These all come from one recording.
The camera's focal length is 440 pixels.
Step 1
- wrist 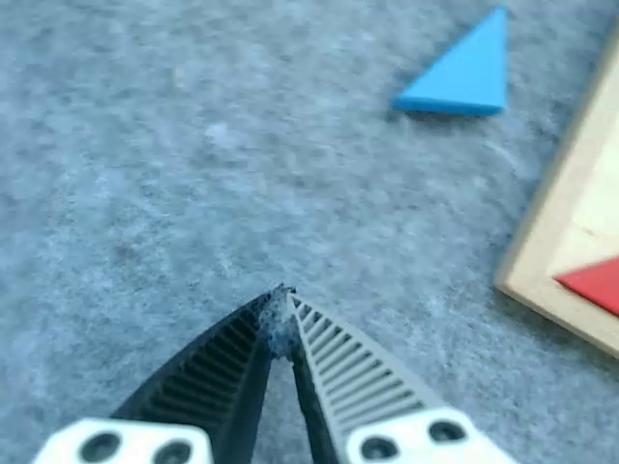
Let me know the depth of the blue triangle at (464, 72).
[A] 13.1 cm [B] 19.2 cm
A
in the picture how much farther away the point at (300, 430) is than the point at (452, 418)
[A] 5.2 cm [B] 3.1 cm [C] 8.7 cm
A
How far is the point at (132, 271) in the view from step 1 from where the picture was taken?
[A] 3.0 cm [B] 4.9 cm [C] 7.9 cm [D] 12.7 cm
D
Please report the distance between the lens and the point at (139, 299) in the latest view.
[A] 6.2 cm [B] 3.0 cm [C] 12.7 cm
C
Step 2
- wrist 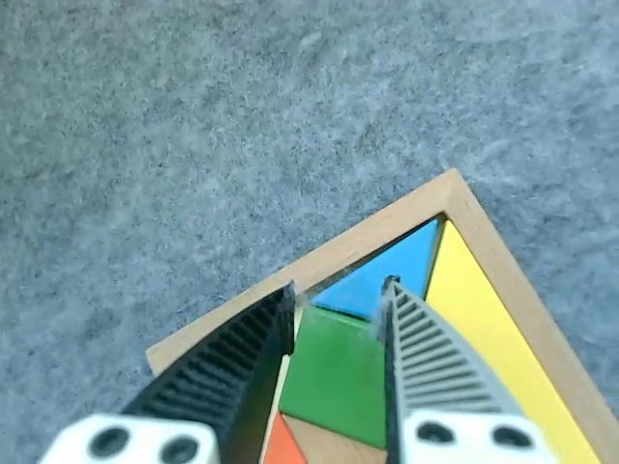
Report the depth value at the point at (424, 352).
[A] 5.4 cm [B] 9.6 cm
B
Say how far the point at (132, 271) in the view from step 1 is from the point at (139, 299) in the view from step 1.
0.8 cm
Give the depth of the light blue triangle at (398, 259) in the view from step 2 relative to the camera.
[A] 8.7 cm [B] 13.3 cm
B
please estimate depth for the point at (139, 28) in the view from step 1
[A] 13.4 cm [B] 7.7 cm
A
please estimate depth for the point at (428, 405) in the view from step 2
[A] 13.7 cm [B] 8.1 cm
B
